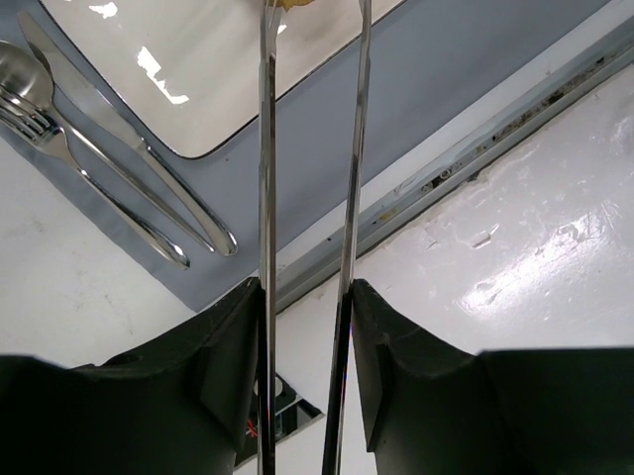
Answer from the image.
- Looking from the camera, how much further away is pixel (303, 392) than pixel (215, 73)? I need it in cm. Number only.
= 13.4
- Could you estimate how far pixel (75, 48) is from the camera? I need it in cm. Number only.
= 26.6
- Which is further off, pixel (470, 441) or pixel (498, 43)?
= pixel (498, 43)
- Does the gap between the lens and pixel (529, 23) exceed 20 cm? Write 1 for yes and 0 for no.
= 1
